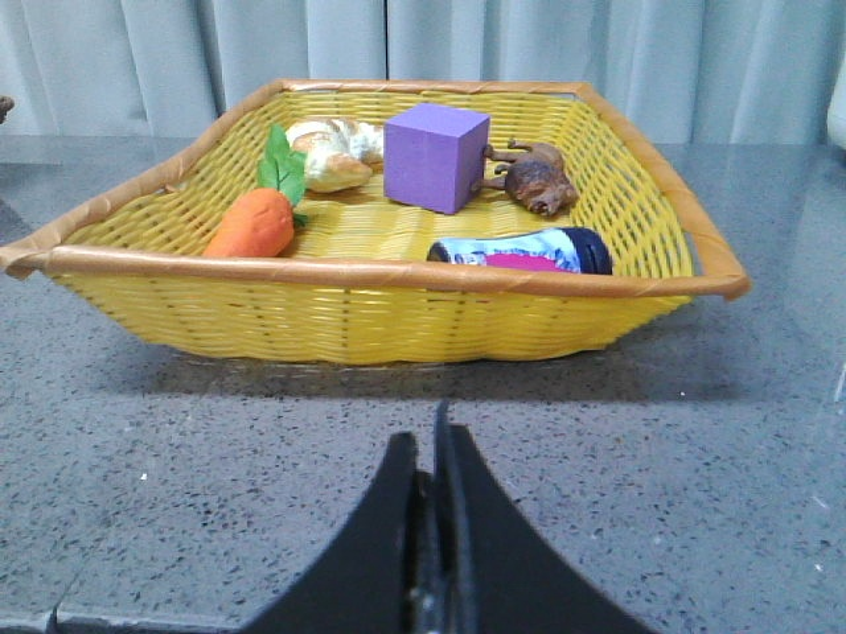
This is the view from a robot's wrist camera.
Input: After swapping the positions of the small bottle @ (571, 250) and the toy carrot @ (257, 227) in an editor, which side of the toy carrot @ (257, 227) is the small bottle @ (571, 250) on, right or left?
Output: Left
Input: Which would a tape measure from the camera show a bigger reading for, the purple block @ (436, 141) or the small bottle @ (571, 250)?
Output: The purple block
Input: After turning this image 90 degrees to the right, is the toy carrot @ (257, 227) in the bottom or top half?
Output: Top
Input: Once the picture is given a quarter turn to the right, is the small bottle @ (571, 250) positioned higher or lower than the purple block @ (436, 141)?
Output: Lower
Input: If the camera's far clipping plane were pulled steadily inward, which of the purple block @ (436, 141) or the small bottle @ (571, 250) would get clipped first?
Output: The purple block
